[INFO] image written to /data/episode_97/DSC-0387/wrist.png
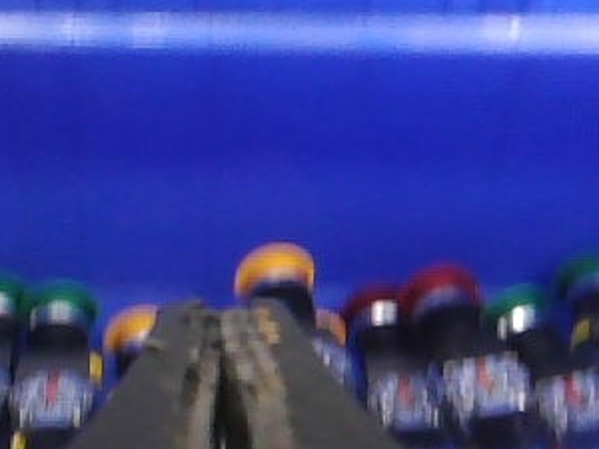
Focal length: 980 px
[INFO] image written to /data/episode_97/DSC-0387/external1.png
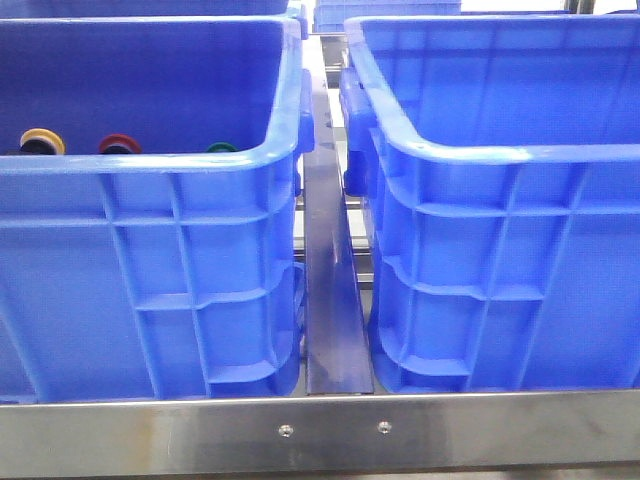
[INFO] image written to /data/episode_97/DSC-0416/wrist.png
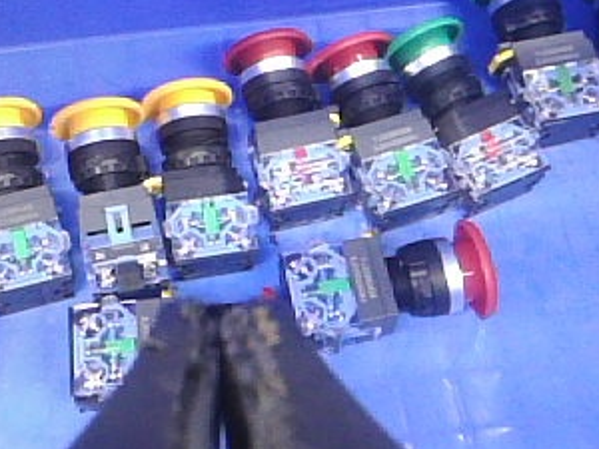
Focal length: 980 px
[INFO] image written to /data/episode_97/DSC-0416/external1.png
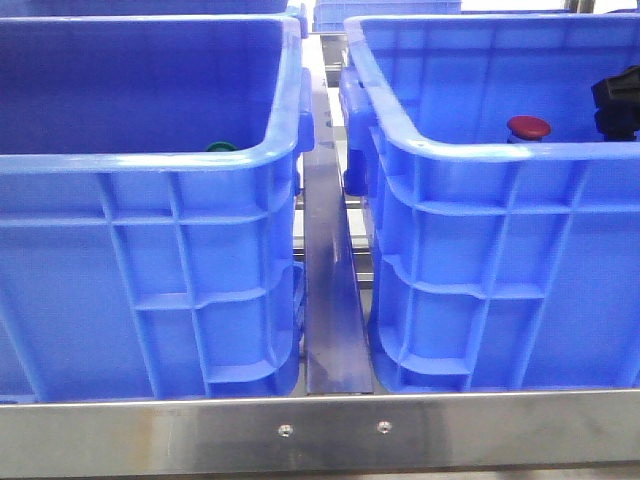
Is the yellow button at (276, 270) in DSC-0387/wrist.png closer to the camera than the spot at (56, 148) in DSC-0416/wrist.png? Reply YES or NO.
NO
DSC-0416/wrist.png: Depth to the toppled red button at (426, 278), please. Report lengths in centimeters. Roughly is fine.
approximately 37cm
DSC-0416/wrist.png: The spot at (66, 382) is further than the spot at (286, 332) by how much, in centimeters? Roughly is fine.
approximately 26cm
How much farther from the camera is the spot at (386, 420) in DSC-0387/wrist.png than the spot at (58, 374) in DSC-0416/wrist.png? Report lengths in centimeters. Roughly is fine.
8cm
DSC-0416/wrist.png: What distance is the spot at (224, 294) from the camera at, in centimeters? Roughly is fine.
approximately 39cm
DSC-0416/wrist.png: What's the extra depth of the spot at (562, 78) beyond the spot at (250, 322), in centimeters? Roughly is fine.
approximately 30cm
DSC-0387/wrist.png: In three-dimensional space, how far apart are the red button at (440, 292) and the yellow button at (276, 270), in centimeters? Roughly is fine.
approximately 8cm
